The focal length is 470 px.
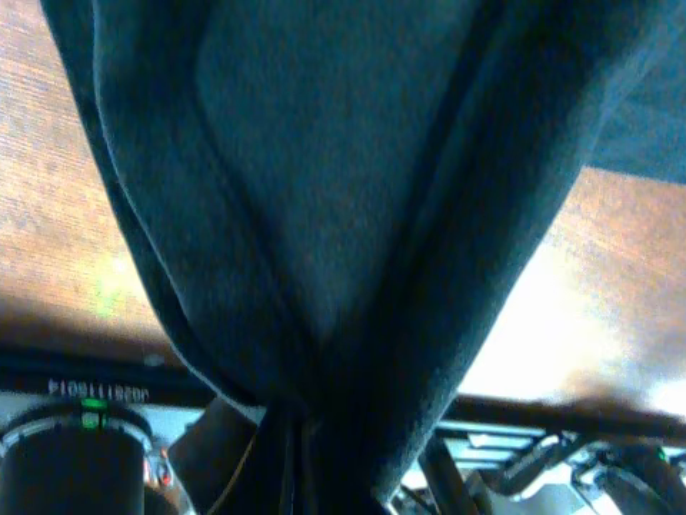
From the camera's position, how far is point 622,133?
228 mm

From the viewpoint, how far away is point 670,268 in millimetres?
318

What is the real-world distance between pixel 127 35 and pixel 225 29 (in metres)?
0.03

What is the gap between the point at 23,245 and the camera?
0.569ft

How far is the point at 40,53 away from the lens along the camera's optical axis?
5.29 inches

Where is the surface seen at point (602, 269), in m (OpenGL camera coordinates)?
(0.158, -0.007, -0.298)

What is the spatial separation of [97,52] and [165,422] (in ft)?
0.59

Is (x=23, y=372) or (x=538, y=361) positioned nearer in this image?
(x=23, y=372)

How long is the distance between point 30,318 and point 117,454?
0.239 feet

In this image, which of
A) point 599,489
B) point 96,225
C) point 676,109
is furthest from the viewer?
point 599,489

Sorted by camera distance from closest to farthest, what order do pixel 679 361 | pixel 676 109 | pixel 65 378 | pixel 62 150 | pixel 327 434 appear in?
pixel 327 434
pixel 62 150
pixel 65 378
pixel 676 109
pixel 679 361

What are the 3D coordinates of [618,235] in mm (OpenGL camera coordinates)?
(157, 13, -279)

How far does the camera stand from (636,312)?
13.59 inches

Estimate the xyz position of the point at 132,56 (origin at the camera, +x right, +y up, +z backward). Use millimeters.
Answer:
(-63, 60, -133)

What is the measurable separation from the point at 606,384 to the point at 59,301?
422mm

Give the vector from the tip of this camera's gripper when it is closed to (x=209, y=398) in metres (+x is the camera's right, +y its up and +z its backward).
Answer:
(-0.060, -0.039, -0.140)

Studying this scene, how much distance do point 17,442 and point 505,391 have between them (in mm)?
324

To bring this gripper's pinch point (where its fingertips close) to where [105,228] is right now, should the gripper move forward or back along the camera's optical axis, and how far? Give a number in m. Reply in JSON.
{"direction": "forward", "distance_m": 0.084}

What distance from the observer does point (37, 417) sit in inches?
7.35

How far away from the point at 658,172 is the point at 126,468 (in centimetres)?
29.9

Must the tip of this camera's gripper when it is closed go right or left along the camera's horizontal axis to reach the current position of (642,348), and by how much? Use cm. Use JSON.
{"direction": "right", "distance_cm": 24.6}

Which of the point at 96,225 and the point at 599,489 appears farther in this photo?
the point at 599,489

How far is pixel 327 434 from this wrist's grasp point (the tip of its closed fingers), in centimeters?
2.1

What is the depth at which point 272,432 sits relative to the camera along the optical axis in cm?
7.5

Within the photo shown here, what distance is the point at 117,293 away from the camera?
0.20 m

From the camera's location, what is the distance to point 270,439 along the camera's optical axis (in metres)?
0.07

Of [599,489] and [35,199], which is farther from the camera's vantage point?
[599,489]
